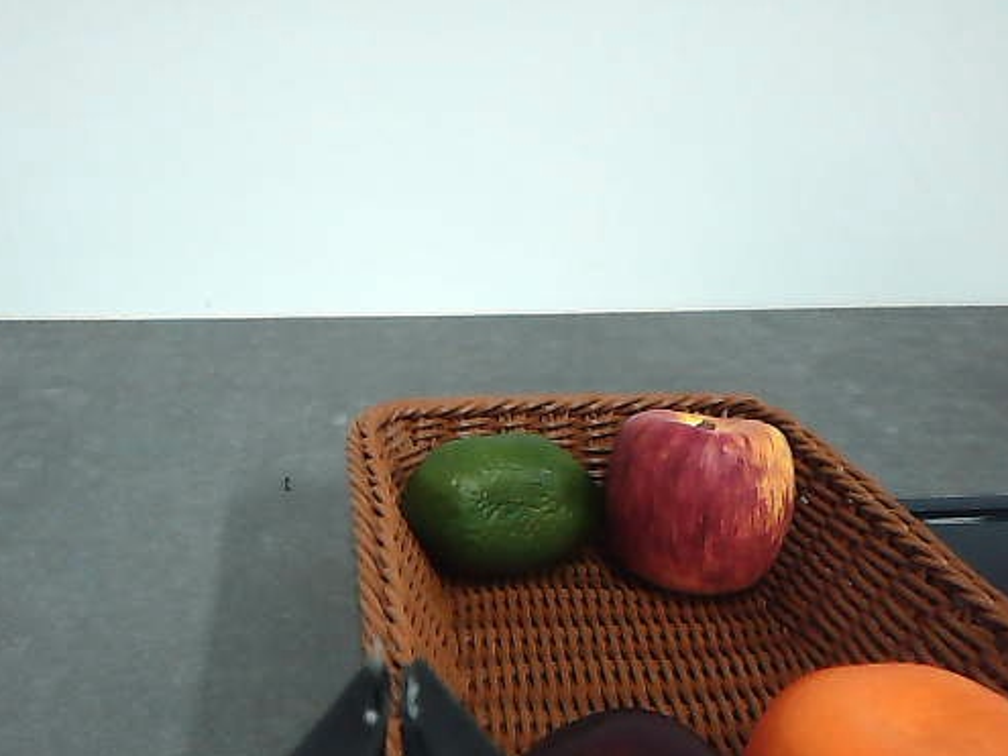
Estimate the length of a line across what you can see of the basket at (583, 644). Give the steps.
Real span ≈ 19.9 cm
Edges: (359, 578), (982, 578)
Span in pixels = 982 - 359 = 623 px
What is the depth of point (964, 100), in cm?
71.9
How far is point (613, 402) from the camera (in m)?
0.422
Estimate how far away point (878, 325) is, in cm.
73.9
